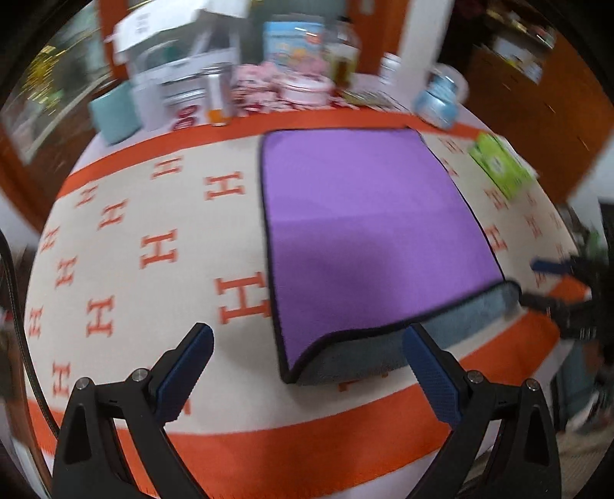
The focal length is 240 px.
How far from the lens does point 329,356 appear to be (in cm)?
16.4

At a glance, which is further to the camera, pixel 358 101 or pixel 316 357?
pixel 358 101

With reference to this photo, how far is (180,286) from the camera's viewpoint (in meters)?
0.207

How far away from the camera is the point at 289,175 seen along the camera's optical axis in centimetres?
27.9

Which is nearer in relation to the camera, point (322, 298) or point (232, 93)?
point (322, 298)

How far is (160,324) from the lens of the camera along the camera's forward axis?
18.8cm

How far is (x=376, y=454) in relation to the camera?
5.71 inches

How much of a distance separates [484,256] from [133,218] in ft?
1.509

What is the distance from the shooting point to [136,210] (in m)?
0.249

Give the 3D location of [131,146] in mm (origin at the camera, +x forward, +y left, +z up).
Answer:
(324, 337, 221)

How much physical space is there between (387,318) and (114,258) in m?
0.308

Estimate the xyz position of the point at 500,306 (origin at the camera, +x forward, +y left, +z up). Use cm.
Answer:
(19.7, -22.1, -5.2)

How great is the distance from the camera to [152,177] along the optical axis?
279mm

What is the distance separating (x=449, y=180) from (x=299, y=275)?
287 millimetres

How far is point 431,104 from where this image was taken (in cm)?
36.6

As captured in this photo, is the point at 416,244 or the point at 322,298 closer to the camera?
the point at 322,298

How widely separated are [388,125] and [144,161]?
44.3 centimetres

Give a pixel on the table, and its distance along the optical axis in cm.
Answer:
(127, 215), 24.5 cm
